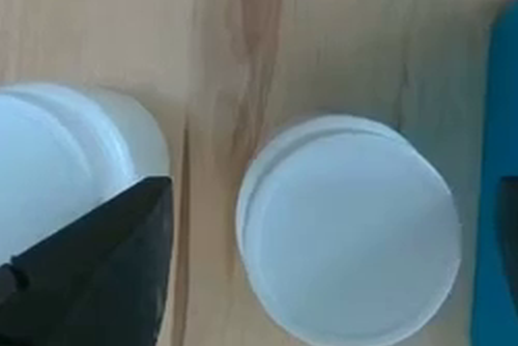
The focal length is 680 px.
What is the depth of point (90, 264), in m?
0.076
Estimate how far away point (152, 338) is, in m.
0.095
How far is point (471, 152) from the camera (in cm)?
18.4
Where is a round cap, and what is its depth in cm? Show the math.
Pixel: (353, 222)
Edges: (243, 256), (458, 224)
Size in the image = sqrt((458 - 243)**2 + (256 - 224)**2) = 217 px
Actual size ~ 3.6 cm
Depth = focal length * actual size / size in the image = 680 * 3.6 / 217 = 11.3 cm
